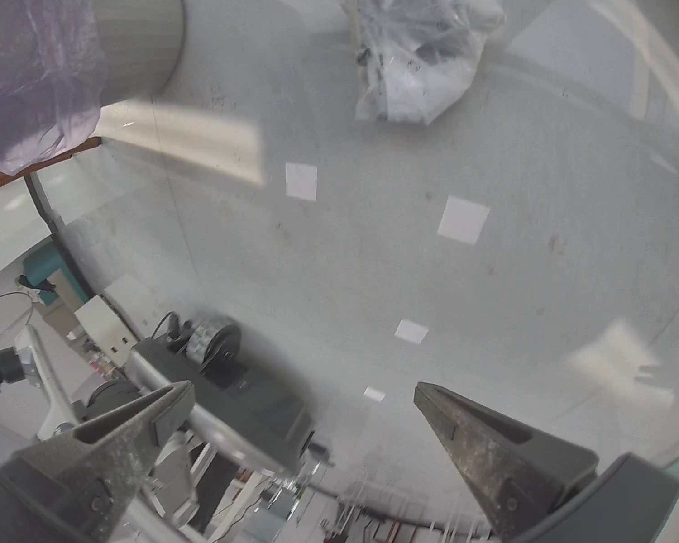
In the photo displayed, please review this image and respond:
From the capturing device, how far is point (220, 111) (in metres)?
0.232

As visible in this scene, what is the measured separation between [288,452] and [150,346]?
0.388 metres

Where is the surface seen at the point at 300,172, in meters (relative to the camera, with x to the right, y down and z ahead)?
(-0.042, -0.112, 0.249)

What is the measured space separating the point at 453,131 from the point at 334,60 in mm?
124

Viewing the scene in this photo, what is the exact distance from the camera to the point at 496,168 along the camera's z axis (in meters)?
0.179

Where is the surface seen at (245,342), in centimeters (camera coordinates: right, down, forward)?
(-24.3, 18.7, 56.4)

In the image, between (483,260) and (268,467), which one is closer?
(483,260)

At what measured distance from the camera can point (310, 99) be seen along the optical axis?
7.81 inches

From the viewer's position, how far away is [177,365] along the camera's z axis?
39.2cm

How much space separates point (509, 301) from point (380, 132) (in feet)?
0.753

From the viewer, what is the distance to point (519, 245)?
206 mm

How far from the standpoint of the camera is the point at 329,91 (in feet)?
0.620

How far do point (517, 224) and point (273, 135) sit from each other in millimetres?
269

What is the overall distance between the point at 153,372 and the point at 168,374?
3.8 centimetres

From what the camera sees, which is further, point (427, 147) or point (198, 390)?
point (198, 390)

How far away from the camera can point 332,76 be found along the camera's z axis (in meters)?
0.180

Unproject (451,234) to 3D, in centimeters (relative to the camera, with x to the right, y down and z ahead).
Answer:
(11.5, -3.7, 23.0)

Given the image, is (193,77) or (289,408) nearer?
(193,77)

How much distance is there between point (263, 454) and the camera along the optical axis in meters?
0.370

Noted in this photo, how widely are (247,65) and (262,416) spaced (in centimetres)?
59.1

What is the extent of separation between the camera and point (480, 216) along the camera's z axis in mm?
208
